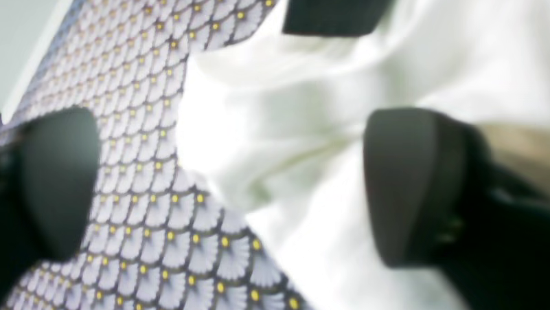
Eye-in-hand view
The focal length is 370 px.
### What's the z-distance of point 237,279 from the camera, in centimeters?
22.1 centimeters

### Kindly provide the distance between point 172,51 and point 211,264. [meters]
0.208 meters

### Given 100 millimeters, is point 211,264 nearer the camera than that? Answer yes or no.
no

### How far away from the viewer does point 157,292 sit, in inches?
10.2 inches

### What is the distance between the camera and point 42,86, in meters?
0.561 meters

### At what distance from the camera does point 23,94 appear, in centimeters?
62.3 centimeters

